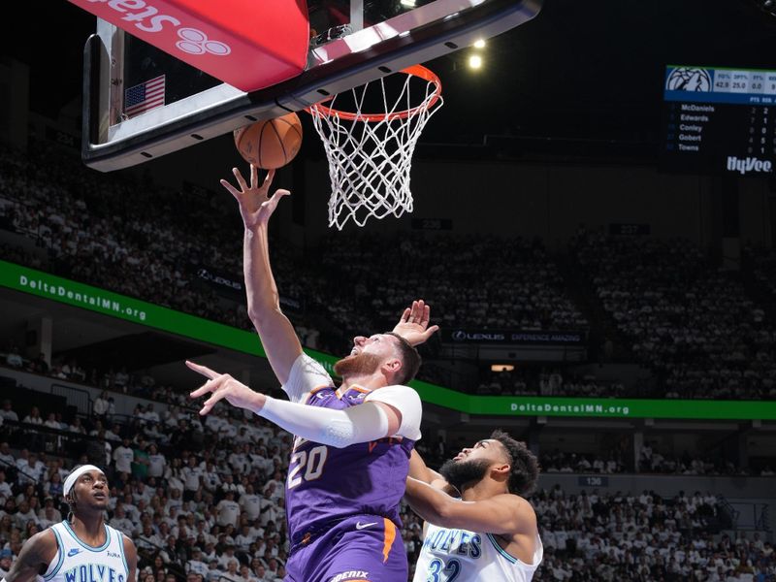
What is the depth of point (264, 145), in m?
5.027
